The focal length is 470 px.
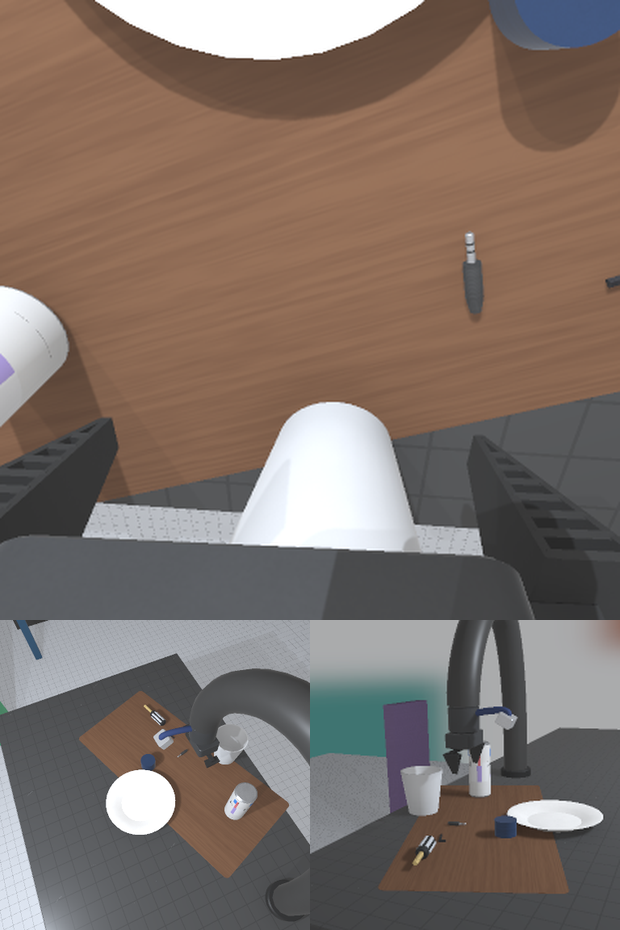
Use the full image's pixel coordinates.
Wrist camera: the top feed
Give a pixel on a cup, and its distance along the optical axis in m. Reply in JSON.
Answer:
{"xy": [330, 486], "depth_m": 0.188}

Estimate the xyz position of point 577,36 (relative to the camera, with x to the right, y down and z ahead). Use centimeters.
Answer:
(8.1, -8.3, 13.6)

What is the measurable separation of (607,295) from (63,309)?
261 mm

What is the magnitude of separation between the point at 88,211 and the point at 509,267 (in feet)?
0.623

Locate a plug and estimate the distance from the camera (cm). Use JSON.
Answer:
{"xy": [472, 277], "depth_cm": 19.9}

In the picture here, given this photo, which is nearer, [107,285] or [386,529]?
[386,529]

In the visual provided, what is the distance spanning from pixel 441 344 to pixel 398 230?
0.063m

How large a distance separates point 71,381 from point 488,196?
232 millimetres

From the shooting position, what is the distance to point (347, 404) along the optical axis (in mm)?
249

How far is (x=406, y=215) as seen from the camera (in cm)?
19.8

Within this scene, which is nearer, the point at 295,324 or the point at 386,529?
the point at 386,529

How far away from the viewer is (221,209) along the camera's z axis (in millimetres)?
206

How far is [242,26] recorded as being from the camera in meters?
0.159

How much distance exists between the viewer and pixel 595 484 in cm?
25.9

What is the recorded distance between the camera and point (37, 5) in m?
0.178

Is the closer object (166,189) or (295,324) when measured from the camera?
(166,189)

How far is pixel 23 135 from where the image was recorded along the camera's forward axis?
20.1 cm

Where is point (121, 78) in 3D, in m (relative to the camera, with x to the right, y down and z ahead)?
(-0.073, -0.090, 0.186)

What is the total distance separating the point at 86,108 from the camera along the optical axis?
0.634 ft
